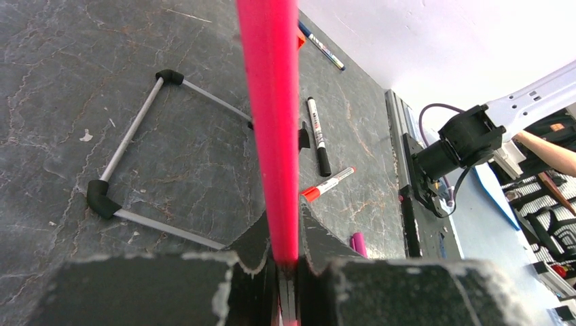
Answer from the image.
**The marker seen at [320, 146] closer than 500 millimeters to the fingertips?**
Yes.

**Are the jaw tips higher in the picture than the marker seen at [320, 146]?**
No.

